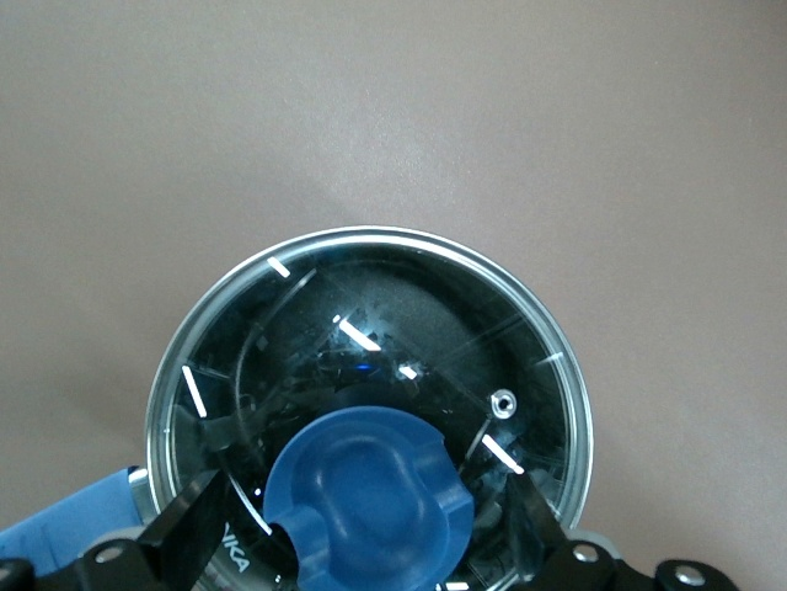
Q1. If the image were rotated 180 degrees, which side of the blue knob would the blue handle be on, right or left?
A1. right

Q2. Numbering the items starting from the image's left edge, which gets number 1, the blue knob or the blue handle?
A2. the blue handle

